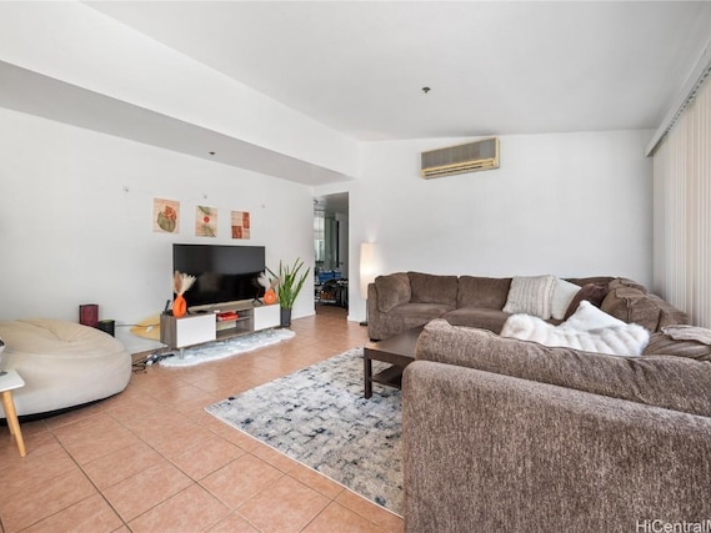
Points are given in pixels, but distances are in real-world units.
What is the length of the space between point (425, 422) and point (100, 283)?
3.69 m

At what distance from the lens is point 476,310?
390cm

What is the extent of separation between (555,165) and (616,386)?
392cm

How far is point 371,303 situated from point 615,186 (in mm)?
3143

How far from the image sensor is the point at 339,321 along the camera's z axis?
5.46m

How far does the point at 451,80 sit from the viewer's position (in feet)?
9.80

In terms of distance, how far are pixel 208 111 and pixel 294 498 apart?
3.29m

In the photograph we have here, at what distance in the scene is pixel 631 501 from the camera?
2.65 feet

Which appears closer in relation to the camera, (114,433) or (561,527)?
(561,527)

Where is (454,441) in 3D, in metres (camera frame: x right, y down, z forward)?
(0.31, 0.56, 1.03)

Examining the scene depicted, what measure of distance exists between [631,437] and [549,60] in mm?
2757

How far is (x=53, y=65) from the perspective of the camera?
2.12 m

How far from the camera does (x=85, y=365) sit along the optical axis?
219 cm

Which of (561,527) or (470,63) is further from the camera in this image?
(470,63)

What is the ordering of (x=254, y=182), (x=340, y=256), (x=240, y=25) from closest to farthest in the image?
(x=240, y=25) < (x=254, y=182) < (x=340, y=256)

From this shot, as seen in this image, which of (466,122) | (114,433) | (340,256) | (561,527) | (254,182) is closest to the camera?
(561,527)

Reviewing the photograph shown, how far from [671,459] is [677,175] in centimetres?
311

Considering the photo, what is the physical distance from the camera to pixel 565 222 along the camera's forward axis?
4035 millimetres

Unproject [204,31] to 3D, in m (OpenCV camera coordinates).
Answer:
(-1.23, -1.90, 2.49)

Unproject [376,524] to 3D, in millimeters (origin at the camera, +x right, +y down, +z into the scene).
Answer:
(84, 1104, 1356)

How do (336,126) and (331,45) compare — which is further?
(336,126)

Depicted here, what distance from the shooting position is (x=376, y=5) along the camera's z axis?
214 cm

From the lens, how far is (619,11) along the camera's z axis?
78.0 inches
